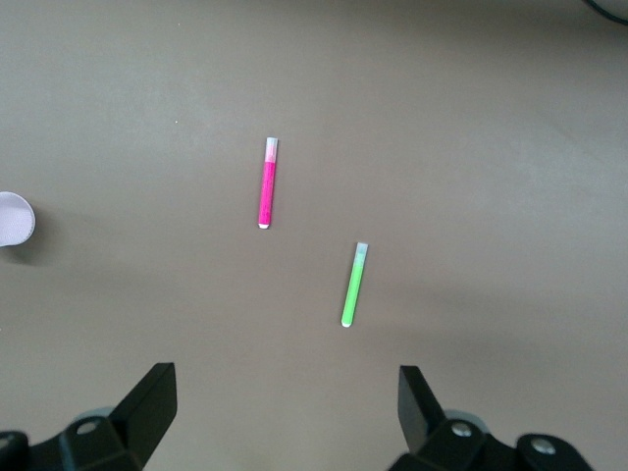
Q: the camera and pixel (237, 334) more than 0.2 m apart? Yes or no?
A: Yes
